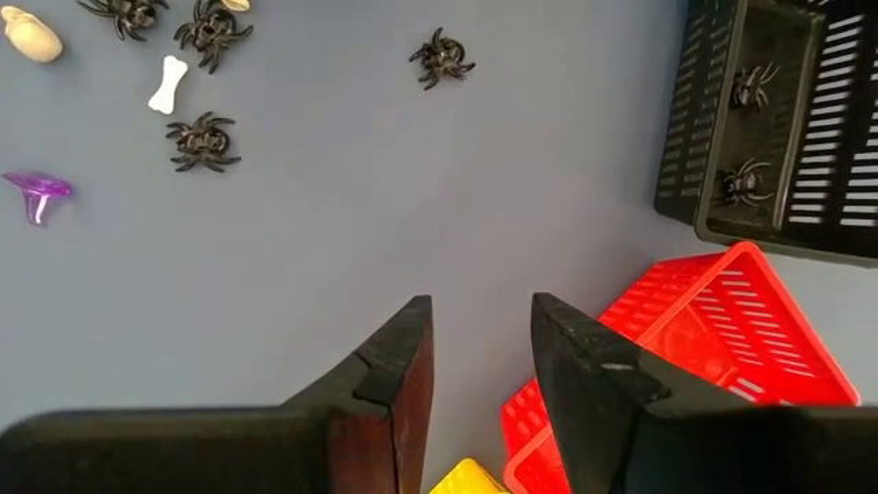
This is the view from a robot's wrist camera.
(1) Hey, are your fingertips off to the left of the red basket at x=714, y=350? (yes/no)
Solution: Yes.
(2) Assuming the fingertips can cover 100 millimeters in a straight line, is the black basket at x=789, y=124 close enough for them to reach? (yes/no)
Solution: No.
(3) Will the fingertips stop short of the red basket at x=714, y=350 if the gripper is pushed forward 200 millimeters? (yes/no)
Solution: No.
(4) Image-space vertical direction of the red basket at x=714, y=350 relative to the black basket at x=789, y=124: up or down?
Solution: Down.
